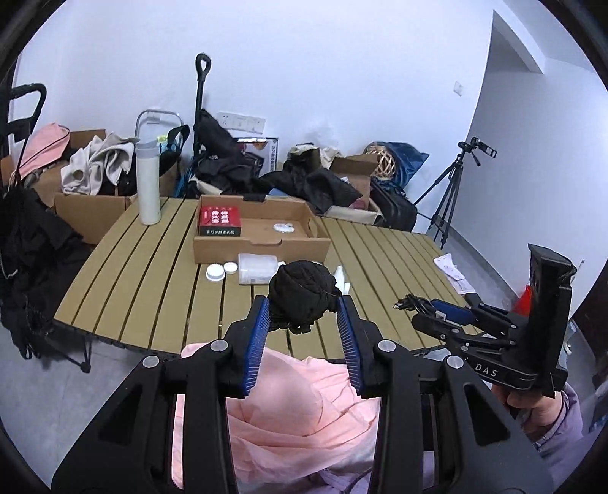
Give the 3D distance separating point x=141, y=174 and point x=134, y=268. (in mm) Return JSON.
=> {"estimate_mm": 227}
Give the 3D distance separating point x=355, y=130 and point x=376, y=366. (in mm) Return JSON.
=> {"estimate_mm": 1317}
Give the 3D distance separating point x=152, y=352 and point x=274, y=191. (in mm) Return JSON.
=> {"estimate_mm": 833}
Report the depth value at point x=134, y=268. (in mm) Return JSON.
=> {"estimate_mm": 404}
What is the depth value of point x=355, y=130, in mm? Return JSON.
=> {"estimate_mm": 1176}
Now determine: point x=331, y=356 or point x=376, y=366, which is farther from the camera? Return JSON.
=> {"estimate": "point x=331, y=356"}
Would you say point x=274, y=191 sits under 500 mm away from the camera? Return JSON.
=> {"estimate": false}
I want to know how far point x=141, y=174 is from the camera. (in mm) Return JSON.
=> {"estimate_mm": 455}
